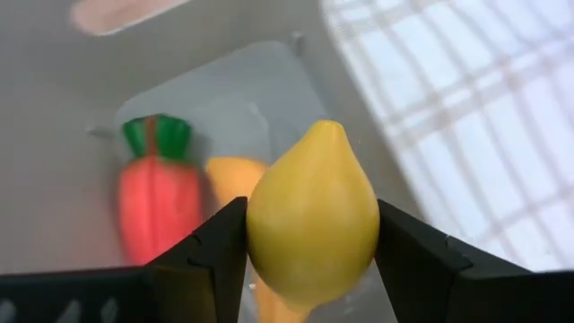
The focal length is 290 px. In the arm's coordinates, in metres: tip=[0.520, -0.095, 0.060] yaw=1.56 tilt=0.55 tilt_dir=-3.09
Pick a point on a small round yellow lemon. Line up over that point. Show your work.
Small round yellow lemon: pixel (313, 215)
Where the gripper would land: (316, 215)
Gap right in the picture ~ -0.002 m
Gap up in the picture ~ -0.001 m
Picture right, in the arm's axes = (cos(yaw), sin(yaw)) = (cos(1.56), sin(1.56)) = (0.011, 1.000)
Picture up, in the arm's axes = (-sin(yaw), cos(yaw)) = (-1.000, 0.011)
Move = gap right * picture right + gap up * picture up = -0.002 * (0.011, 1.000) + (-0.001) * (-1.000, 0.011) = (0.001, -0.002) m
New position = tip + move = (0.520, -0.095) + (0.001, -0.002) = (0.521, -0.097) m
Distance to move = sqrt(0.001**2 + (-0.002)**2) = 0.002 m
Lined up to begin with (within 0.02 m)? 0.002 < 0.02, so yes
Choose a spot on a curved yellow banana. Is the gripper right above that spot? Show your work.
Curved yellow banana: pixel (231, 180)
Where the gripper would land: (316, 215)
Gap right in the picture ~ -0.038 m
Gap up in the picture ~ 0.018 m
Picture right, in the arm's axes = (cos(yaw), sin(yaw)) = (cos(1.56), sin(1.56)) = (0.011, 1.000)
Picture up, in the arm's axes = (-sin(yaw), cos(yaw)) = (-1.000, 0.011)
Move = gap right * picture right + gap up * picture up = -0.038 * (0.011, 1.000) + 0.018 * (-1.000, 0.011) = (-0.018, -0.038) m
New position = tip + move = (0.520, -0.095) + (-0.018, -0.038) = (0.502, -0.133) m
Distance to move = sqrt((-0.018)**2 + (-0.038)**2) = 0.042 m
Lined up (within 0.02 m)? 0.042 >= 0.02, so no
